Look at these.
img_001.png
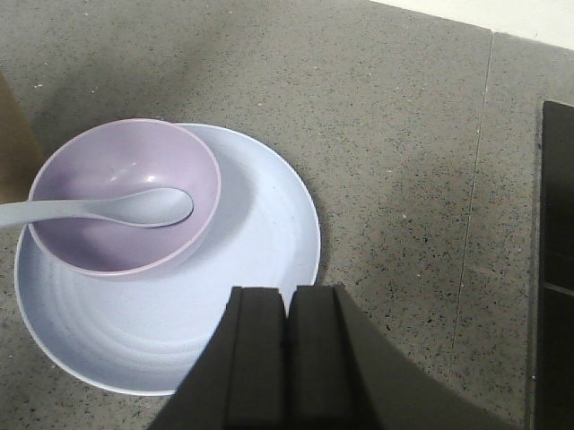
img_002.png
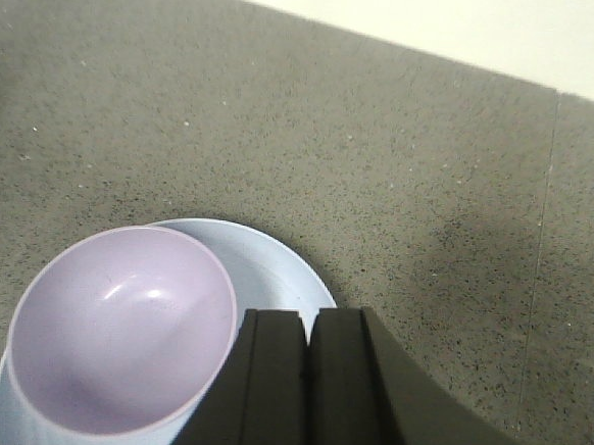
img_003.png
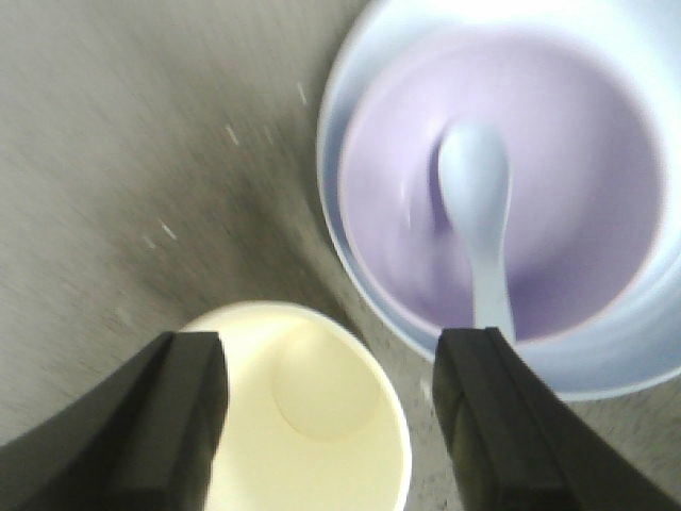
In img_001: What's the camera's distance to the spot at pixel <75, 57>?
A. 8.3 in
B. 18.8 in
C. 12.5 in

B. 18.8 in

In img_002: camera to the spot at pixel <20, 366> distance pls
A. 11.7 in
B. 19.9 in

A. 11.7 in

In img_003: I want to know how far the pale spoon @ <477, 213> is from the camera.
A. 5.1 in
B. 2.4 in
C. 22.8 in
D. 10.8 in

D. 10.8 in

